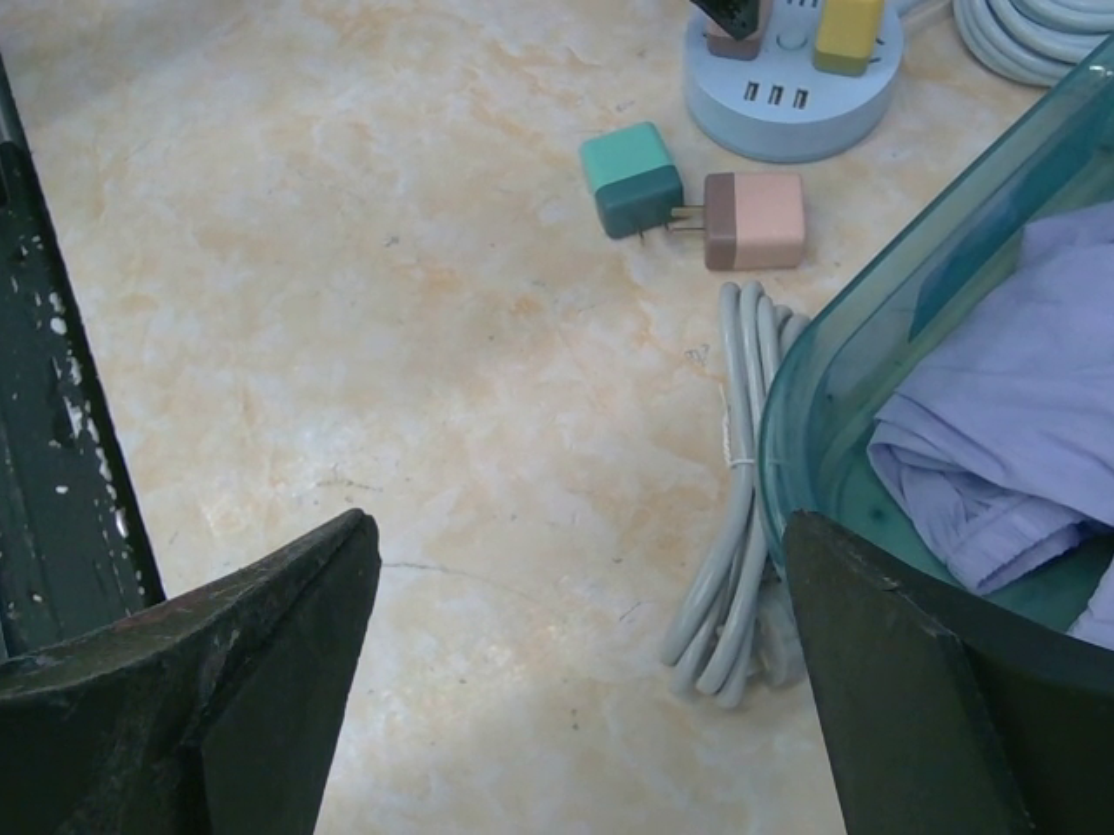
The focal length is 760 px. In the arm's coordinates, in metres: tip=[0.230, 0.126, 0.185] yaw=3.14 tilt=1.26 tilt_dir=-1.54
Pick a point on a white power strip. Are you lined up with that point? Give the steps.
White power strip: at (782, 112)
Going straight down, the gripper lands at: (629, 632)
Gap right in the image ≈ 0.078 m
Gap up in the image ≈ 0.237 m
Image right, in the arm's axes = (cos(yaw), sin(yaw)) = (cos(3.14), sin(3.14)) = (-1.000, 0.002)
Image up, in the arm's axes = (-sin(yaw), cos(yaw)) = (-0.002, -1.000)
Move = gap right × image right + gap up × image up = 0.078 × (-1.000, 0.002) + 0.237 × (-0.002, -1.000) = (-0.078, -0.237) m
Goal = tip + move = (0.230, 0.126) + (-0.078, -0.237) = (0.152, -0.111) m
Distance to move = √((-0.078)² + (-0.237)²) = 0.250 m
Lined up (within 0.02 m)? 0.250 ≥ 0.02, so no
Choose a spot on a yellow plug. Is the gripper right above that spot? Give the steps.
Yellow plug: at (848, 35)
Going straight down, the gripper lands at: (629, 632)
Gap right in the image ≈ 0.106 m
Gap up in the image ≈ 0.254 m
Image right, in the arm's axes = (cos(yaw), sin(yaw)) = (cos(3.14), sin(3.14)) = (-1.000, 0.002)
Image up, in the arm's axes = (-sin(yaw), cos(yaw)) = (-0.002, -1.000)
Move = gap right × image right + gap up × image up = 0.106 × (-1.000, 0.002) + 0.254 × (-0.002, -1.000) = (-0.107, -0.254) m
Goal = tip + move = (0.230, 0.126) + (-0.107, -0.254) = (0.123, -0.128) m
Distance to move = √((-0.107)² + (-0.254)²) = 0.276 m
Lined up (within 0.02 m)? 0.276 ≥ 0.02, so no
